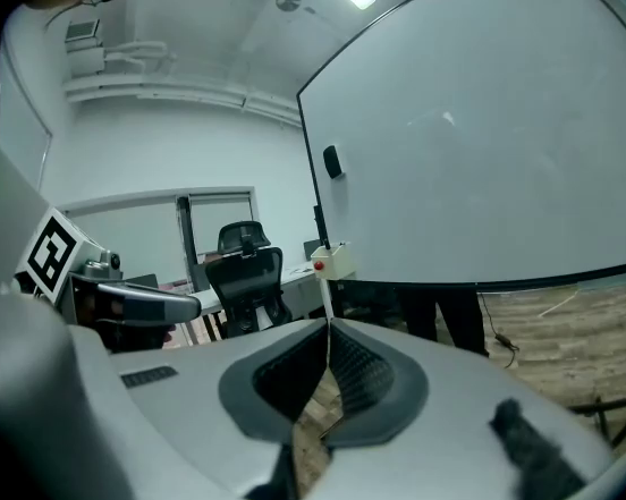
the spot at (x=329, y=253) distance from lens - 0.61 meters.
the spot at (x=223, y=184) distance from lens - 1.79 meters.
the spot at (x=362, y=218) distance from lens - 0.53 meters.
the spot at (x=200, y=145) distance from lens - 1.58 meters.
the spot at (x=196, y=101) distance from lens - 1.33 meters.
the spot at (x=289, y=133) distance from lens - 2.31 meters.
